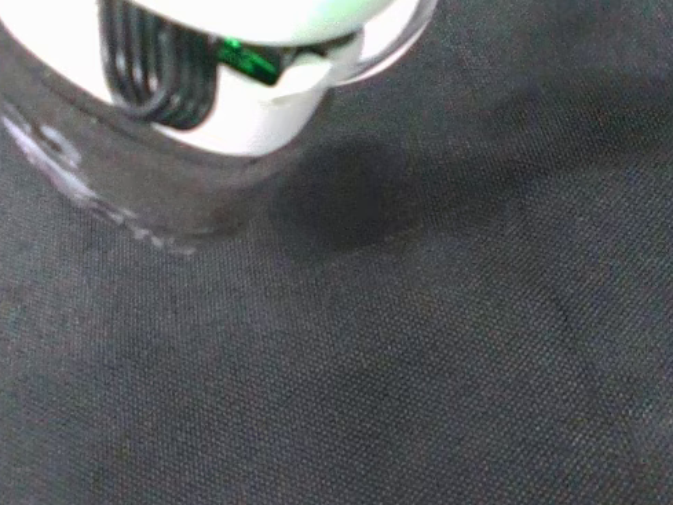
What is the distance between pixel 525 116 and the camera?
0.16m

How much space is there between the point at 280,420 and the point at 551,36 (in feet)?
0.32

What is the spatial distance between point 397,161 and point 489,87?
2.5 cm

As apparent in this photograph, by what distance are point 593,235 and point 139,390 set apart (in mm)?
81

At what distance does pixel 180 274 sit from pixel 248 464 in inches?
1.57

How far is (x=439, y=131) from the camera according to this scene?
0.533 feet

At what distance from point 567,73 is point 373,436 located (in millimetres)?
84

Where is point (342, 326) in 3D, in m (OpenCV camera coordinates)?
(0.001, 0.013, 0.140)

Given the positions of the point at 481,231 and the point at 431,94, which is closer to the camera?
the point at 481,231

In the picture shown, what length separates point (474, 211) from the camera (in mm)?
150

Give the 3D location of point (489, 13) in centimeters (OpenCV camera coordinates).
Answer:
(3.2, -5.1, 18.0)

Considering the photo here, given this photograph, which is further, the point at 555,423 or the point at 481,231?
the point at 481,231

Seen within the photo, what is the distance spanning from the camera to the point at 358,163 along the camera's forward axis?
0.529 ft

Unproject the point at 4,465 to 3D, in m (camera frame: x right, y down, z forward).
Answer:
(-0.053, 0.034, 0.136)

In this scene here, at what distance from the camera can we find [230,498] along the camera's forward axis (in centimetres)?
12.6

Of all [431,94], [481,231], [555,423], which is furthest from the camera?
[431,94]

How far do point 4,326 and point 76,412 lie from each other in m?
0.03

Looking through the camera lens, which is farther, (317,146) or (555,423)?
(317,146)

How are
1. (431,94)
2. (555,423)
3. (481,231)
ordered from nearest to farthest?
(555,423) < (481,231) < (431,94)

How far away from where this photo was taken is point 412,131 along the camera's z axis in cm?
16.4

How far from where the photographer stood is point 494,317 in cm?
13.7

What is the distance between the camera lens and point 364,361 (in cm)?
13.6

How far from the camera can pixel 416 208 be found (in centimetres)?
15.3
